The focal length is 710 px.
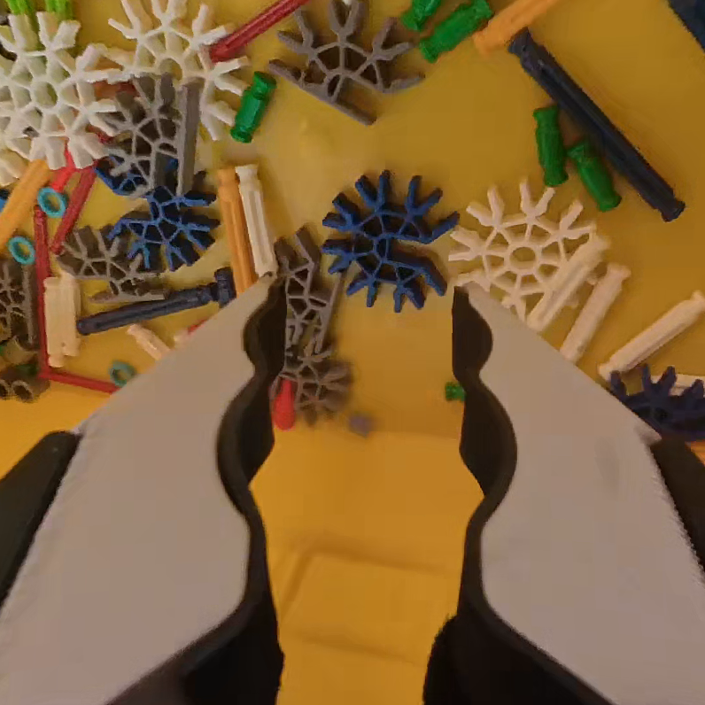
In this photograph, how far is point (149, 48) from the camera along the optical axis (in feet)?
0.590

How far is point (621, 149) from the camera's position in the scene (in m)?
0.161

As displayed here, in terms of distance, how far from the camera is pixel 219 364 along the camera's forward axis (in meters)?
0.110

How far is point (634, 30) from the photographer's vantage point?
0.505 feet

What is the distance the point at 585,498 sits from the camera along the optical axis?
84 millimetres

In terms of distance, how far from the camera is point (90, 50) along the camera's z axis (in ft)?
0.590

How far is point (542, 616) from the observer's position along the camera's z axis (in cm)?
7.0

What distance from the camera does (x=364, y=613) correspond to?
0.175m

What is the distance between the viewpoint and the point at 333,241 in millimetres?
195
